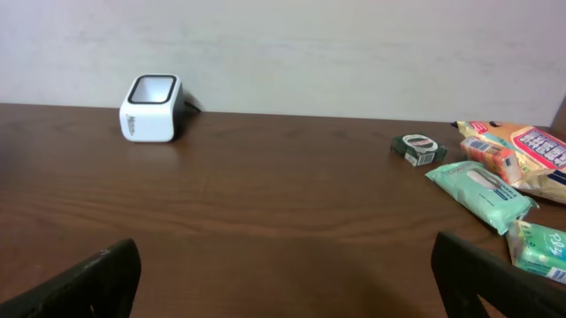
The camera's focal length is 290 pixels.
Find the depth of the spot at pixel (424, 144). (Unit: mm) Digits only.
470

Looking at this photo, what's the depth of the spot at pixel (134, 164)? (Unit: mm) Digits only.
440

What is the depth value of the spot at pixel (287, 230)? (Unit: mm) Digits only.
328

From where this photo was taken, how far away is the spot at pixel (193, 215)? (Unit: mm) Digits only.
347

